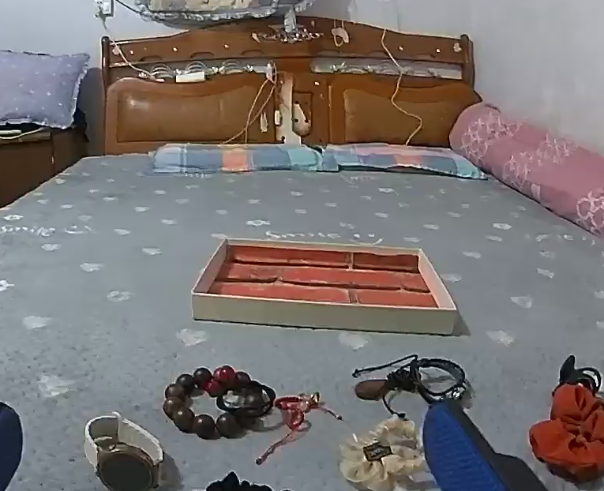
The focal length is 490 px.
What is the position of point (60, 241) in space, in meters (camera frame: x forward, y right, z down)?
(0.877, -0.472, -0.012)

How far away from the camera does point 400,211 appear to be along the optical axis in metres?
1.25

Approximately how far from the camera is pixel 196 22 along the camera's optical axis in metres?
2.11

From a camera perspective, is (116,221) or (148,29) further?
(148,29)

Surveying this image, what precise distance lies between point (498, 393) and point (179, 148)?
1.55 meters

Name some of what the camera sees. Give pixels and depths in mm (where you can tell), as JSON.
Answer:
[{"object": "red cord", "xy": [299, 414]}, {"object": "cream scrunchie", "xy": [380, 454], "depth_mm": 354}, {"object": "orange scrunchie", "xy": [575, 436], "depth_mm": 338}, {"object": "wooden bead bracelet", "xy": [212, 404]}, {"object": "watch", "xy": [123, 454], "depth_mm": 306}, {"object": "bedside cabinet", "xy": [7, 162], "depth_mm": 1796}]

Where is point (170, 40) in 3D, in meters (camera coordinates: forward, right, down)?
(2.110, -0.587, -0.979)

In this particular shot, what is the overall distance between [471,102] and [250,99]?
1.05 m

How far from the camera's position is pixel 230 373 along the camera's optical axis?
0.45 m

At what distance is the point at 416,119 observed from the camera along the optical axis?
84.81 inches

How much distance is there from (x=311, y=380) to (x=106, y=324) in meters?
0.27

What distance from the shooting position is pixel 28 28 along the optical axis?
202.0 cm

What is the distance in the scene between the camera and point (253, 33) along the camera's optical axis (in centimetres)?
214.1

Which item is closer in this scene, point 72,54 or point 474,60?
point 72,54

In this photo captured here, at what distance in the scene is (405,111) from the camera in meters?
2.15

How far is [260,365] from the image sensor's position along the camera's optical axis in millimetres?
505

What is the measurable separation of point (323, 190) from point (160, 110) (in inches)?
40.06

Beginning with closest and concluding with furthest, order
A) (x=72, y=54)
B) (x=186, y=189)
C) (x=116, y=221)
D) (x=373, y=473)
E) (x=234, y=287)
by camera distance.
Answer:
(x=373, y=473)
(x=234, y=287)
(x=116, y=221)
(x=186, y=189)
(x=72, y=54)
